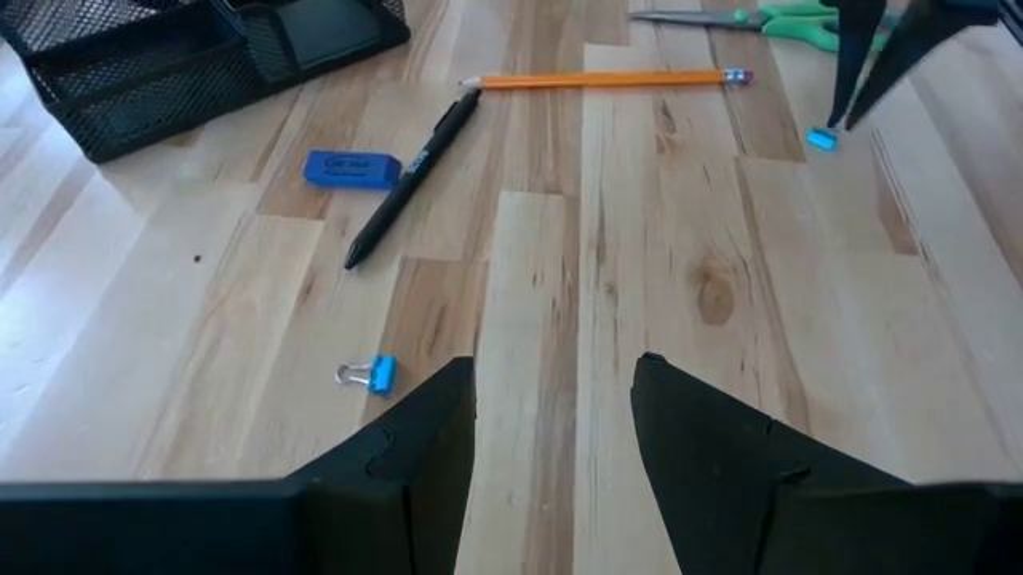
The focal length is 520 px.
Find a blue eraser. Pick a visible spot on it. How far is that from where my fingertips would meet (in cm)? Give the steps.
Where the fingertips would meet: at (563, 382), depth ≈ 11.0 cm
Blue eraser: at (336, 168), depth ≈ 27.2 cm
Forward = object depth − fingertip depth = 27.2 − 11.0 = 16.2 cm
Right of the fingertips ≈ -10.4 cm
Down from the fingertips ≈ -8.4 cm
Straight-line distance = √(forward² + right² + down²) = √(16.2² + (-10.4)² + (-8.4)²) = 21.0 cm
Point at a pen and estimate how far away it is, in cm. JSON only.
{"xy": [456, 117], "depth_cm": 29.7}
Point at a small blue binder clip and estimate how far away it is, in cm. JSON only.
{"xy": [374, 374], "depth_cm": 21.4}
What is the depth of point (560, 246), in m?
0.257
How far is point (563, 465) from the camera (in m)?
0.201
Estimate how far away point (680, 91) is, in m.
0.325
